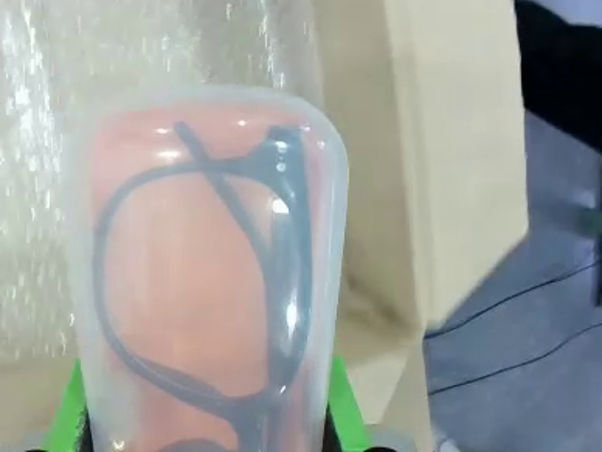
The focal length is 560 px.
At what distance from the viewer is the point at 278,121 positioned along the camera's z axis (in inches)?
4.55

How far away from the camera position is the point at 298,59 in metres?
0.27

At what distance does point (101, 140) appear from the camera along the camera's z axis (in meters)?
0.11

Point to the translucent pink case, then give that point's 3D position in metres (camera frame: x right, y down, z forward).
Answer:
(210, 325), at (-0.019, 0.021, 0.117)

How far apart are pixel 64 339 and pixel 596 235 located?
180.3 cm

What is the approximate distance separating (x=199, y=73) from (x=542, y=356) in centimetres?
180.6

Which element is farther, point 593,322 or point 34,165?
point 593,322

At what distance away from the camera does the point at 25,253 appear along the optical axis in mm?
266

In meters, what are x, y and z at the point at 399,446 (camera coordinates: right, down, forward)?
(0.021, 0.045, 0.109)

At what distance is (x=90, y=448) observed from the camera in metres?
0.11

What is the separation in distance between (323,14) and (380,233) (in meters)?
0.11

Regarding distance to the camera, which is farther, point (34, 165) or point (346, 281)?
point (346, 281)

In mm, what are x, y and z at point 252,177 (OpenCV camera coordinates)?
(-10, -10, 116)

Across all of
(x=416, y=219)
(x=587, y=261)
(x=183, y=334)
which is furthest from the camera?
(x=587, y=261)

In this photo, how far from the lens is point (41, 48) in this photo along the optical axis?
0.24m

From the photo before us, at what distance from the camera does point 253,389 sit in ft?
0.39

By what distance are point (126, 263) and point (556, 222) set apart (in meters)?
1.72

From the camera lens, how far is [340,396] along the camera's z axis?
12.8 centimetres
